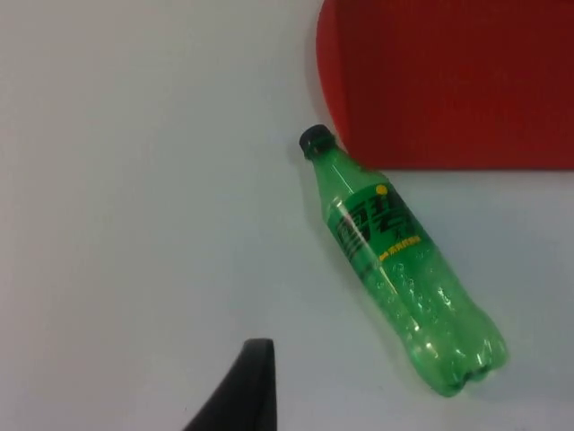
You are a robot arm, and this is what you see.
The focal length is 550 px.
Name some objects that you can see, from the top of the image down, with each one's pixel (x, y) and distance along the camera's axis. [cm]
1. red plate: [406, 83], 54.8 cm
2. green plastic bottle: [450, 342], 37.8 cm

